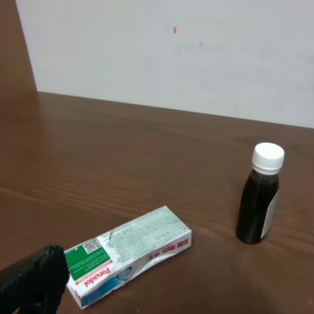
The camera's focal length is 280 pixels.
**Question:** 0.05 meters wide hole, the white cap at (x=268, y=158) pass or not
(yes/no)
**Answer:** yes

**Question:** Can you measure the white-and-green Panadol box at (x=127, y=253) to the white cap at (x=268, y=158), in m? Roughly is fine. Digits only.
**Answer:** 0.16

